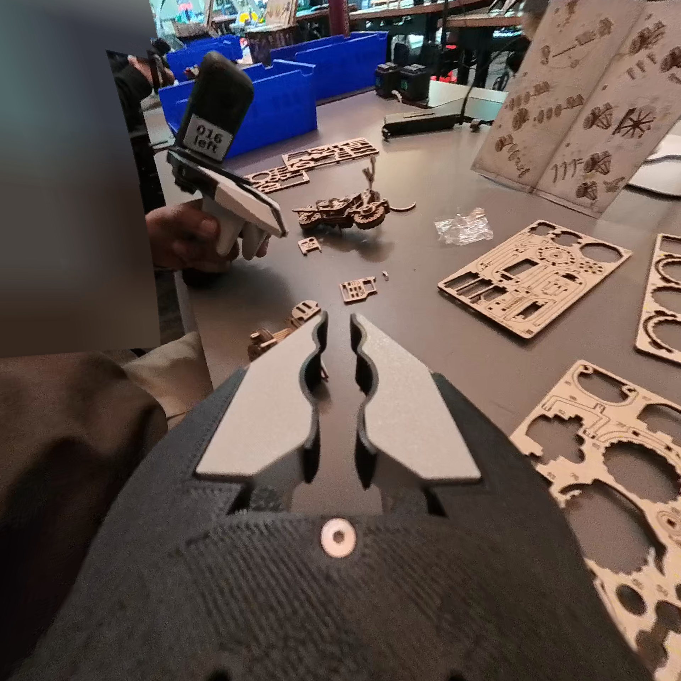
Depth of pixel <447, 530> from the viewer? about 5.1 cm
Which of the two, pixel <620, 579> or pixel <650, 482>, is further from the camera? pixel <650, 482>
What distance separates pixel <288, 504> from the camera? about 16.8 cm
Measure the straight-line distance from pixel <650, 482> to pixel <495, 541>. about 18.1 cm
